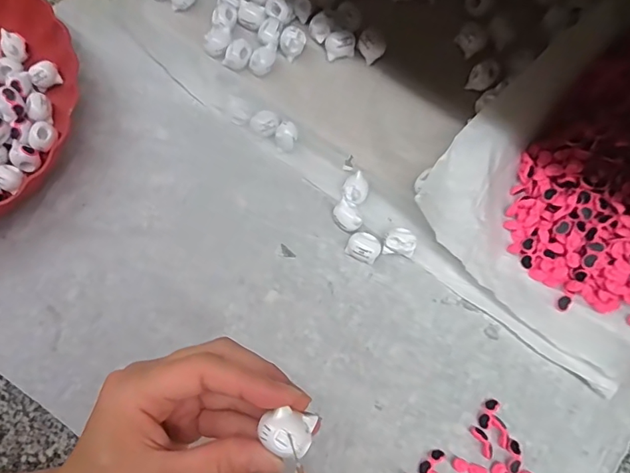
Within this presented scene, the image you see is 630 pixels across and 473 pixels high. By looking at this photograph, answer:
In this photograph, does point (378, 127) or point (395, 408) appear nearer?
point (395, 408)

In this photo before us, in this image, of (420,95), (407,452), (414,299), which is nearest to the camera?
(407,452)

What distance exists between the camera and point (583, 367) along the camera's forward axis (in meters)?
0.371

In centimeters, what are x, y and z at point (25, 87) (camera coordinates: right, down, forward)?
(-25.6, -13.1, 38.1)

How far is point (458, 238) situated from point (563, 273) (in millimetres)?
81

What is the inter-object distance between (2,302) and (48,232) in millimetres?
69

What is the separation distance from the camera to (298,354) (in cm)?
35.4

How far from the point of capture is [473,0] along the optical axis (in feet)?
1.510

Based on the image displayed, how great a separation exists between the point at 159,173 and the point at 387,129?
20.1cm

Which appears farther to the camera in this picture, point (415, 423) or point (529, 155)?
point (529, 155)

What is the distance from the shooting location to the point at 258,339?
35.2 centimetres

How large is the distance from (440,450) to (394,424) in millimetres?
38

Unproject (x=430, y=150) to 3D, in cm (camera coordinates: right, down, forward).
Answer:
(9.2, -6.9, 41.2)

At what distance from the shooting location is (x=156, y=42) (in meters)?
0.421

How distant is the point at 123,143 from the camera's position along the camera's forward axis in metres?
0.398

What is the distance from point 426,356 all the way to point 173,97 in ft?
1.027

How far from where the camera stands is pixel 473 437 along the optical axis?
35.4cm

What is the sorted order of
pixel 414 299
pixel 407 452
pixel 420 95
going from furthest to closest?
pixel 420 95, pixel 414 299, pixel 407 452

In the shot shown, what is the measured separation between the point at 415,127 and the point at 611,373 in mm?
240

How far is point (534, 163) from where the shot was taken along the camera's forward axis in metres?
0.405

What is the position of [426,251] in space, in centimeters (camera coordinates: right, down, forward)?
(8.9, 1.5, 39.7)

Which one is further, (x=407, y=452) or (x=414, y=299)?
(x=414, y=299)

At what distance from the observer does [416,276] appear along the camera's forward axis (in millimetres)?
392
